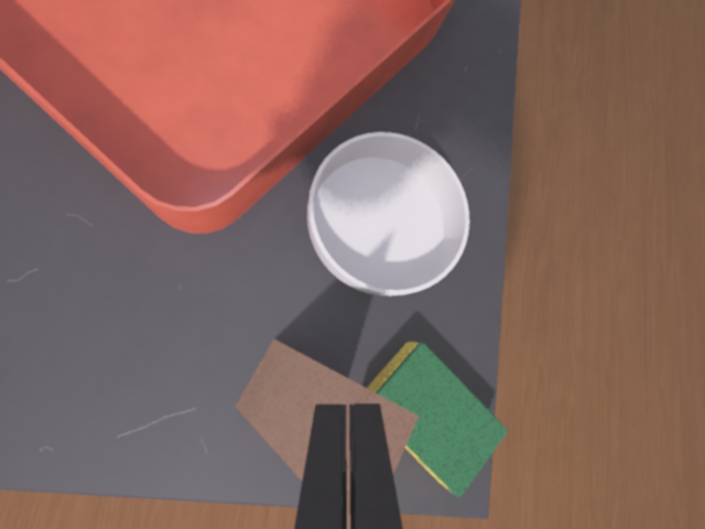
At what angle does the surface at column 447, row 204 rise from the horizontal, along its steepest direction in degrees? 81°
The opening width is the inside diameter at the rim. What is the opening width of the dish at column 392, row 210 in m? 0.11 meters
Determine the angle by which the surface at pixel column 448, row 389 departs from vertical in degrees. 90°
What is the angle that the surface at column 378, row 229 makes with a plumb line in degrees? 90°
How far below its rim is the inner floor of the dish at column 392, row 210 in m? 0.03 meters
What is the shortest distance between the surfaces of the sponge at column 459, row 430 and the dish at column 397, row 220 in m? 0.04 meters
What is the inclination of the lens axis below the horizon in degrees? 74°
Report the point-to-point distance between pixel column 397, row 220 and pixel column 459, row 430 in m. 0.16 meters
